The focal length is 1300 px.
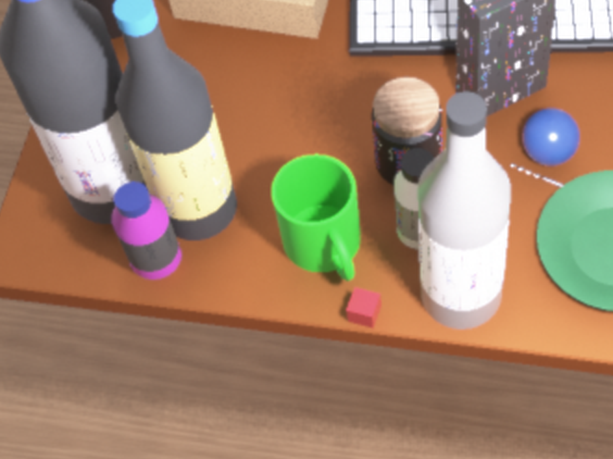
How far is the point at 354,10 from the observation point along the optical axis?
1373mm

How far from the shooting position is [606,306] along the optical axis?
1170 mm

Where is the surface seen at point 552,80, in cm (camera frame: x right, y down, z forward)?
(25.4, -15.5, 132.4)

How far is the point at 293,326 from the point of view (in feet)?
4.006

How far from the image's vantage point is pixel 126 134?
1.191m

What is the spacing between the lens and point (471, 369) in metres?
1.893

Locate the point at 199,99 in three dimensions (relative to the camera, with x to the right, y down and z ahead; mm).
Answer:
(-89, -110, 1111)

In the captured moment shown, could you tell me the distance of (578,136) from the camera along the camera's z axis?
1.242 meters

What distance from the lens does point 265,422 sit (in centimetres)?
188.4

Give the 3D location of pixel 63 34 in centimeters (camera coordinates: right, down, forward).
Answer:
(-19.0, -15.5, 106.8)

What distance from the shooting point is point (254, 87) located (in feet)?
4.432

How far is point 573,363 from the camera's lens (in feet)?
3.868
